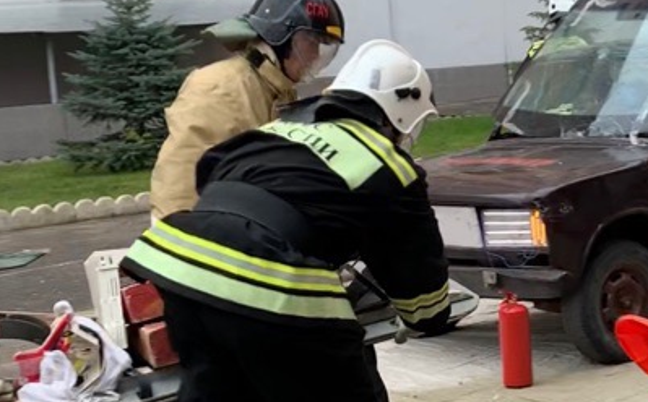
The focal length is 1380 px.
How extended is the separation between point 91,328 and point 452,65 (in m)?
18.0

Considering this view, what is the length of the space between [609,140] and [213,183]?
3.69 m

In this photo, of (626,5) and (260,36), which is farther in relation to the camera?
(626,5)

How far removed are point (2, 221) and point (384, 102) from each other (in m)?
9.31

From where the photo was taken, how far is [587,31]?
811cm

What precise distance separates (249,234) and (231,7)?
53.4ft

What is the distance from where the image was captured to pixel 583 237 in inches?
259

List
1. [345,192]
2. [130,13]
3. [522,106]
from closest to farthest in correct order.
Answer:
[345,192] → [522,106] → [130,13]

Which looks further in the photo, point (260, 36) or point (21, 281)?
point (21, 281)

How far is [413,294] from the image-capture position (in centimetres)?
427

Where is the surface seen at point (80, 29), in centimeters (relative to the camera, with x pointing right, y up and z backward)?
(-306, 215, -1811)

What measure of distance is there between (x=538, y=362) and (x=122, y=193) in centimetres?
815

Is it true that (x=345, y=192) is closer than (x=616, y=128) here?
Yes

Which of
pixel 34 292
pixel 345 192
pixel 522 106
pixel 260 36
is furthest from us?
pixel 34 292

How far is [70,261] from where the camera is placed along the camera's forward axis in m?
11.0

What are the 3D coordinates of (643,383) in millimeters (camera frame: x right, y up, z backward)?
(1507, -859, -6375)

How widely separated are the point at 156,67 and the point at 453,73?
271 inches

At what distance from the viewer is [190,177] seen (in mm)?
4989

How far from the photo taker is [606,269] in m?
6.73

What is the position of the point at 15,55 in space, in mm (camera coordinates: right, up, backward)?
(-4027, 1892, -18851)

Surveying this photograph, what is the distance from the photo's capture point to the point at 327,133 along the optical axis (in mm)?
4157

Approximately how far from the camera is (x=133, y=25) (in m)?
16.6

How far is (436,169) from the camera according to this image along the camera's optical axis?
24.2 ft
